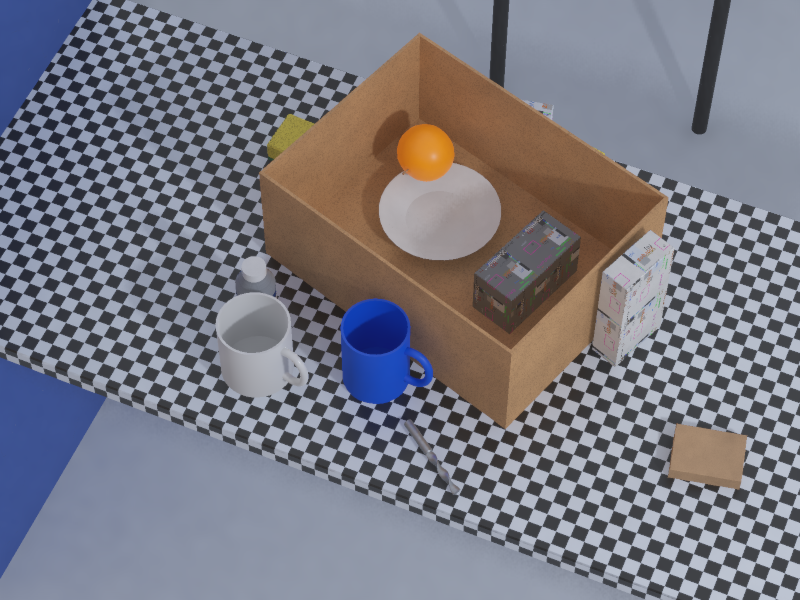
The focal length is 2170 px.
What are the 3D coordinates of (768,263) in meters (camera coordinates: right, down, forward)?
(0.473, -0.047, 2.791)

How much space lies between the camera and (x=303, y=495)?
11.628 feet

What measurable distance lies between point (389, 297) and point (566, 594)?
38.44 inches

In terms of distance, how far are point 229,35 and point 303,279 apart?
1.400 feet

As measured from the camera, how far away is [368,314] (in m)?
2.651

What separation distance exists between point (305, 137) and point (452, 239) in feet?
0.814

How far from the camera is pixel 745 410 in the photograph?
8.751 ft

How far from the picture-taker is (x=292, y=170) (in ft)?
8.909

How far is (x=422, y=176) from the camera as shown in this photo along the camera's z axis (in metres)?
2.796

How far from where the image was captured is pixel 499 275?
2.684 m

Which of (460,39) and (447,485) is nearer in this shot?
(447,485)

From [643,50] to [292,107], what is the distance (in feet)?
4.293

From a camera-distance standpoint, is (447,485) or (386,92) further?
(386,92)

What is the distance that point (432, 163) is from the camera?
2780 millimetres

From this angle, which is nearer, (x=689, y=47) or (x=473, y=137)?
(x=473, y=137)

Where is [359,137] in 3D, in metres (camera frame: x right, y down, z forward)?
(-0.052, -0.210, 2.812)

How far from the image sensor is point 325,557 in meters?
3.481
